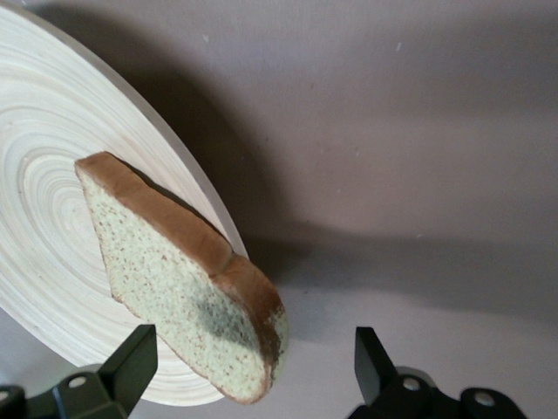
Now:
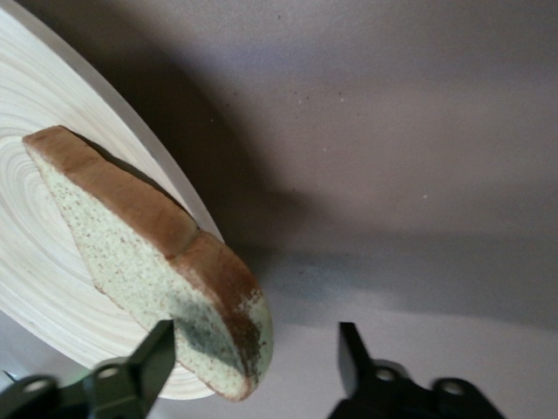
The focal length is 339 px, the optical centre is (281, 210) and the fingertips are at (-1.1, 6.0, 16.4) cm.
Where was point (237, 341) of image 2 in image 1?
[264, 348]
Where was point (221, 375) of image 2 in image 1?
[237, 380]
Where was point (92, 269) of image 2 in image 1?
[115, 279]
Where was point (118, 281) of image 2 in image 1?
[143, 292]
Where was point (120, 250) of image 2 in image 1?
[157, 266]
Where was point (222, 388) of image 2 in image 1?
[235, 391]
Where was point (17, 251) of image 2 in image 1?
[31, 257]
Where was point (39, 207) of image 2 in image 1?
[63, 218]
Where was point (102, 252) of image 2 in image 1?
[133, 265]
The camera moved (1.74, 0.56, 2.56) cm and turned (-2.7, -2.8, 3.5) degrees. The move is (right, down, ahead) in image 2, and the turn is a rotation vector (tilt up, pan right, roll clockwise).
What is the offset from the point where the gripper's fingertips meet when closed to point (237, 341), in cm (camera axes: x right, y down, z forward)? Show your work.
Match in image 1: (264, 348)
Lens distortion: small
Without the rotation = (264, 348) rotated by (2.7, 2.8, -3.5) degrees = (289, 330)
Parallax in x = 289 − 237 = 52 px
Pixels from centre = 289 − 281 = 8 px
Depth = (focal length × move right − pixels from centre × move ahead) / parallax = (339 × 1.74 − 8 × 2.56) / 52 = (589.86 − 20.48) / 52 = 569.38 / 52 = 10.9 cm
Right of the camera = (x − centre x) × depth / focal length = (237 − 281) × 10.9 / 339 = -1.4 cm
Down from the camera = (y − centre y) × depth / focal length = (341 − 210) × 10.9 / 339 = 4.2 cm
From the fingertips = (right, down, depth) − fingertips = (-1.4, 4.2, 10.9) − (-1.1, 6.0, 16.4) = (-0.3, -1.8, -5.5) cm
If I closed now, would that point be between the fingertips? no
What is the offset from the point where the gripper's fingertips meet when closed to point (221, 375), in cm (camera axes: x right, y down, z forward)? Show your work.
Match in image 1: (237, 380)
Lens distortion: small
Without the rotation = (237, 380) rotated by (2.7, 2.8, -3.5) degrees = (264, 362)
Parallax in x = 264 − 221 = 43 px
Pixels from centre = 264 − 281 = -17 px
Depth = (focal length × move right − pixels from centre × move ahead) / parallax = (339 × 1.74 − (-17) × 2.56) / 43 = (589.86 − (-43.52)) / 43 = 633.38 / 43 = 14.7 cm
Right of the camera = (x − centre x) × depth / focal length = (221 − 281) × 14.7 / 339 = -2.6 cm
Down from the camera = (y − centre y) × depth / focal length = (375 − 210) × 14.7 / 339 = 7.2 cm
From the fingertips = (right, down, depth) − fingertips = (-2.6, 7.2, 14.7) − (-1.1, 6.0, 16.4) = (-1.5, 1.2, -1.7) cm
If I closed now, would that point be between the fingertips? maybe
